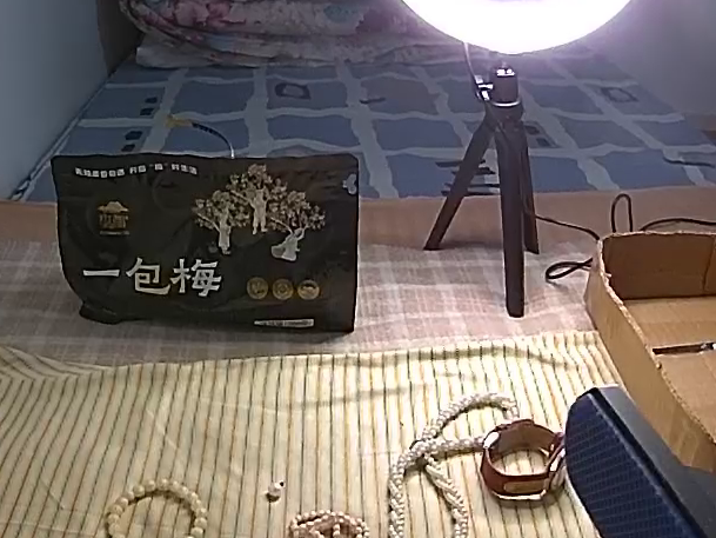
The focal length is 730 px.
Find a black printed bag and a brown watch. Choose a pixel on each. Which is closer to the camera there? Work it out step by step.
Black printed bag: at (159, 233), depth: about 56.1 cm
Brown watch: at (517, 436), depth: about 44.0 cm
Comparison: 44.0 < 56.1
Closer: brown watch
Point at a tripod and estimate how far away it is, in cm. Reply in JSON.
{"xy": [499, 95], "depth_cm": 58.1}
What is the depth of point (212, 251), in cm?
56.0
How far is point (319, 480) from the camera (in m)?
0.426
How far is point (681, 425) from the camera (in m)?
0.370
